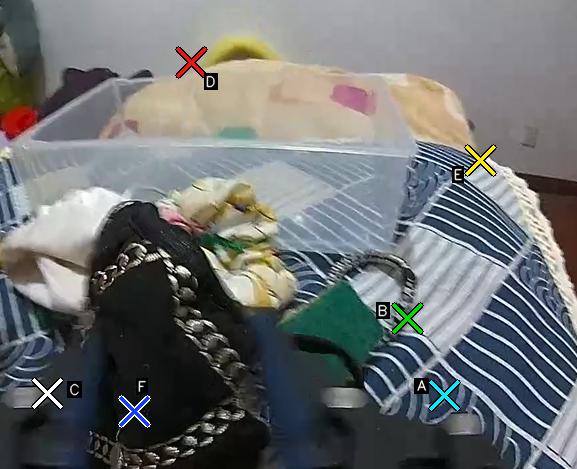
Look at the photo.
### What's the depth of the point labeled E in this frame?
About 13.6 in.

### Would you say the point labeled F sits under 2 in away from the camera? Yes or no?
No.

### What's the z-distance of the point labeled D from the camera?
About 60.2 in.

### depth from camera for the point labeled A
About 6.7 in.

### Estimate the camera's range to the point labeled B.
About 8.1 in.

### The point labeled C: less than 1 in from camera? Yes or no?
No.

